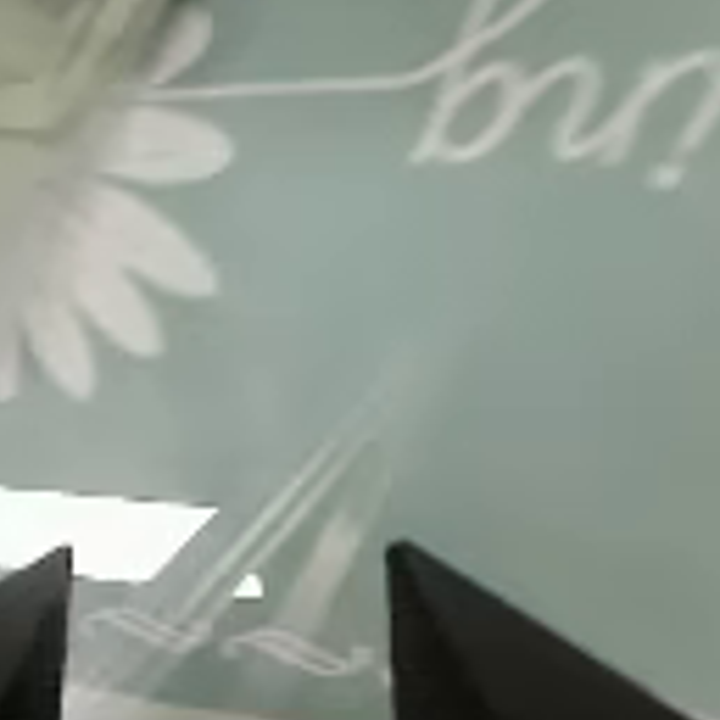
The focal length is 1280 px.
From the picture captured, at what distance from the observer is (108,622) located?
29.1 centimetres

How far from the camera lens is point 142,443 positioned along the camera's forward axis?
26.3 cm

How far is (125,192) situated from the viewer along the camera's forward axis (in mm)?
238

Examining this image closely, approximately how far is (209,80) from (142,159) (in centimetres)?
2.1

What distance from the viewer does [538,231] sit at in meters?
0.21

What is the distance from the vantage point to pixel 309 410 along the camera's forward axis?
0.24 m

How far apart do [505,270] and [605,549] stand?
54 millimetres

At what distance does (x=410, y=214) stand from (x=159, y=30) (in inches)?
2.18

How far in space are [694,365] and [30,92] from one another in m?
0.13

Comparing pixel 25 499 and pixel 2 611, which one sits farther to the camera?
pixel 25 499

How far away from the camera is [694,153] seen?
7.77 inches

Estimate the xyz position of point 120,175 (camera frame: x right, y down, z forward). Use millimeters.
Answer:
(-45, -35, 237)

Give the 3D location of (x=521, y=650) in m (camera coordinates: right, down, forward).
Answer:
(0.019, 0.034, 0.155)

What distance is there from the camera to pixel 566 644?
0.522 feet

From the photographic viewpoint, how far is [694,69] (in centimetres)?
19.2

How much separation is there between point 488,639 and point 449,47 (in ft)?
0.31

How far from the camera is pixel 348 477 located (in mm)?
247

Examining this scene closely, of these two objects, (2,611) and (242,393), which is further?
(242,393)

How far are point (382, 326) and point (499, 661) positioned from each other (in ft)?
0.29

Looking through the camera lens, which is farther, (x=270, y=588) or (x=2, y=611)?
(x=270, y=588)

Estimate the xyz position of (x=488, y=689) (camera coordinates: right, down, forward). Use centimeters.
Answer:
(1.4, 3.8, 14.9)
